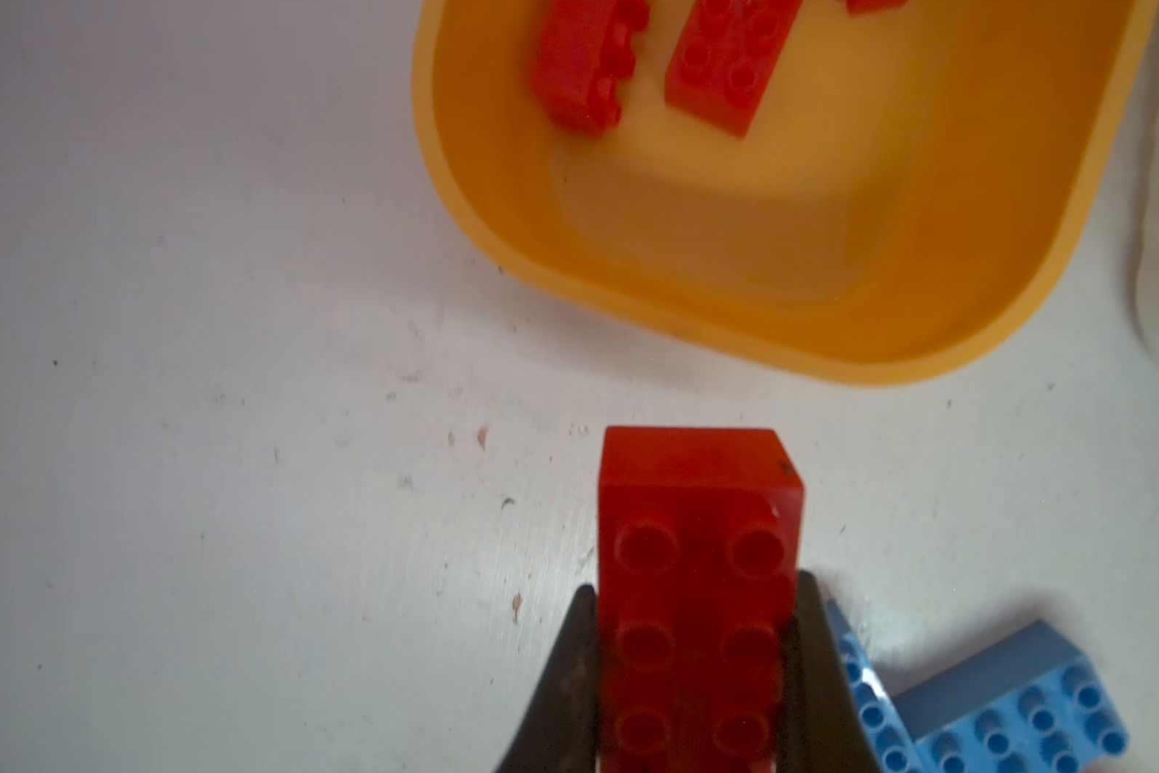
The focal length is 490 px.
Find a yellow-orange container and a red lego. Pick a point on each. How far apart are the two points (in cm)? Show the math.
Yellow-orange container: at (687, 317), depth ≈ 12.0 cm
Red lego: at (698, 553), depth ≈ 7.4 cm
Offset in the image plane ≈ 3.5 cm
Depth offset = 12.0 − 7.4 = 4.6 cm
Total distance = √(offset in the image plane² + depth offset²) = √(3.5² + 4.6²) = 5.8 cm
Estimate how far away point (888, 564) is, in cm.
18.5
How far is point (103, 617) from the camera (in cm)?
20.3
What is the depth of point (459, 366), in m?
0.191
